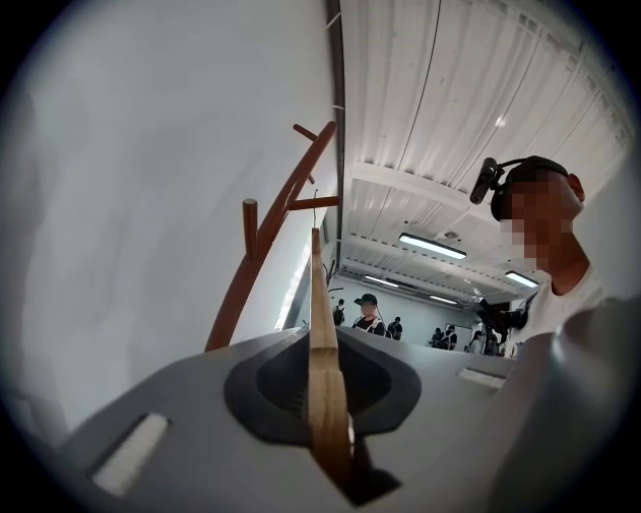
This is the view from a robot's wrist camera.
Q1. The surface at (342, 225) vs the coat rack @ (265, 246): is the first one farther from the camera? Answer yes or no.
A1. yes

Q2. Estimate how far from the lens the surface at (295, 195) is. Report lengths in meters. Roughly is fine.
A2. 0.27 meters

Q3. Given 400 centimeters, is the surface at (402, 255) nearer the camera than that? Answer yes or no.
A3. yes

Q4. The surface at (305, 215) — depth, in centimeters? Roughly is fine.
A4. 119 centimeters

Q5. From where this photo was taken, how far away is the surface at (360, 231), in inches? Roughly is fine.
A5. 122 inches

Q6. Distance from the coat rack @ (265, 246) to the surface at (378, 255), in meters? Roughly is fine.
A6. 3.94 meters

